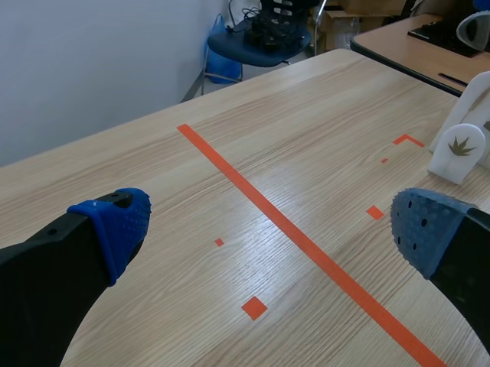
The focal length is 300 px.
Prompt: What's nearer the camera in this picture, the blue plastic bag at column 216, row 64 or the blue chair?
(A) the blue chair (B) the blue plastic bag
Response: (A) the blue chair

